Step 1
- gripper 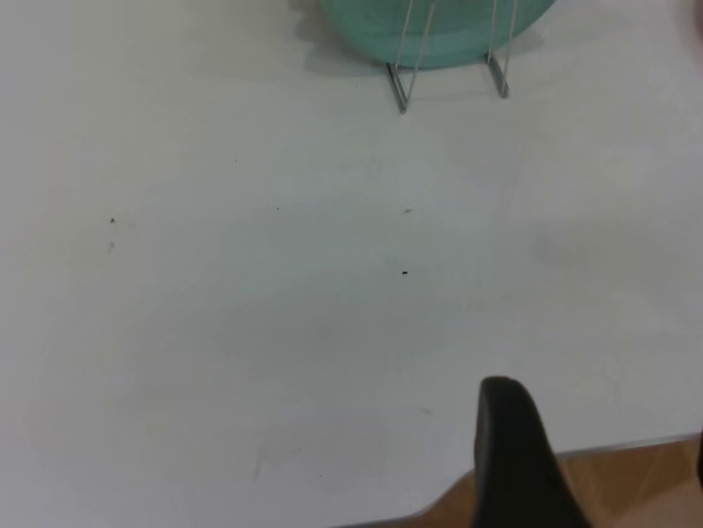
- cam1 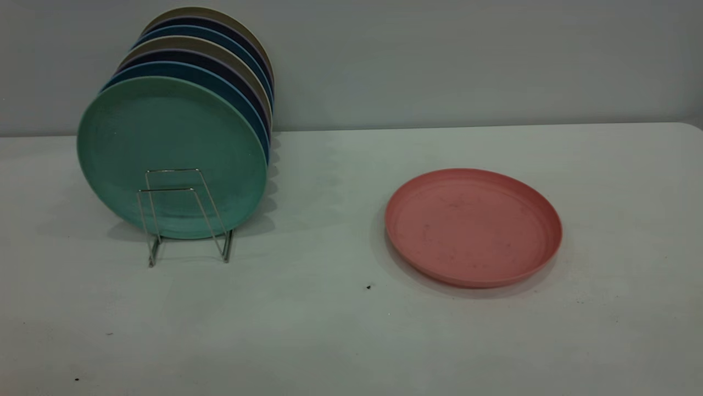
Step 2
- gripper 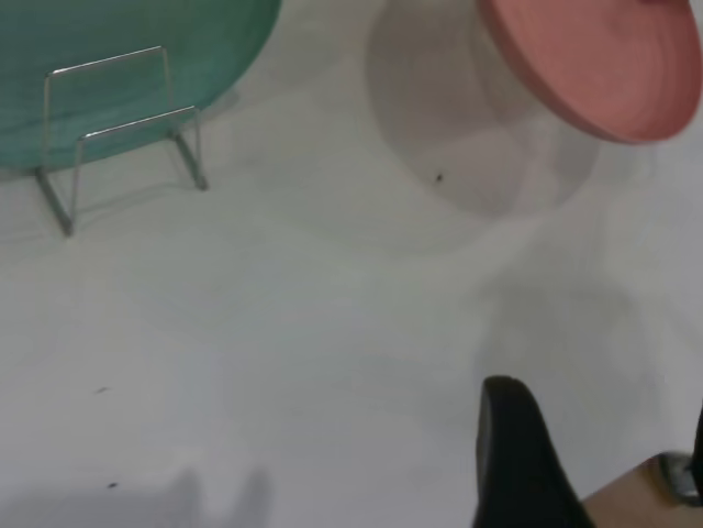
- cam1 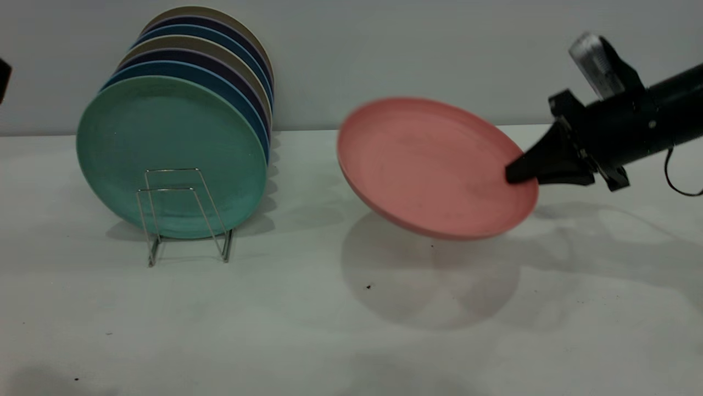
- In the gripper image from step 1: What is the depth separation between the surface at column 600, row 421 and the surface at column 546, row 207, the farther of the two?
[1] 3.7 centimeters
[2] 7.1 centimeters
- [2]
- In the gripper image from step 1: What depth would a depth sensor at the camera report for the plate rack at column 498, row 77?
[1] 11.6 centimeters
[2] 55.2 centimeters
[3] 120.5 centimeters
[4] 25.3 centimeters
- [2]
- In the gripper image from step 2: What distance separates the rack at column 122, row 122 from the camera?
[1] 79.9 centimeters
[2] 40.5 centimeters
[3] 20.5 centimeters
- [2]
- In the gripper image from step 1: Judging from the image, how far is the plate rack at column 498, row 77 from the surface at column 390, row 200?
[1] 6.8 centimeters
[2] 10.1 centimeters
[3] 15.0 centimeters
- [3]
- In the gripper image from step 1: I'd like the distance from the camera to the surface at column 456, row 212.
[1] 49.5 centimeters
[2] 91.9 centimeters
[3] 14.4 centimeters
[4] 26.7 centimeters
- [1]
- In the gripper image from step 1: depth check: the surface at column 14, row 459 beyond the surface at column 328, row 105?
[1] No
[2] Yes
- [1]
